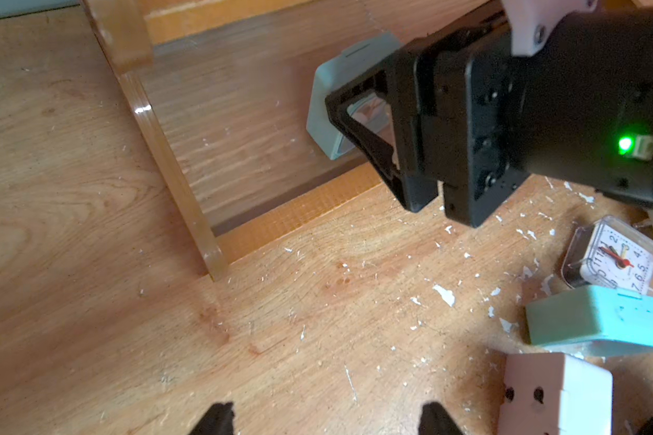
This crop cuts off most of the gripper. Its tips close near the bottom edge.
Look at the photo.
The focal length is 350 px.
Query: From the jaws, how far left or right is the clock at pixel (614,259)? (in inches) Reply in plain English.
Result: I'd say 9.2 inches to the right.
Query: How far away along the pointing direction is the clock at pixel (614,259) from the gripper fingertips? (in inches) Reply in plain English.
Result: I'd say 6.9 inches.
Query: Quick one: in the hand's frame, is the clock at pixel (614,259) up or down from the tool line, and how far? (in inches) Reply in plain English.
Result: You'd move 2.6 inches down.
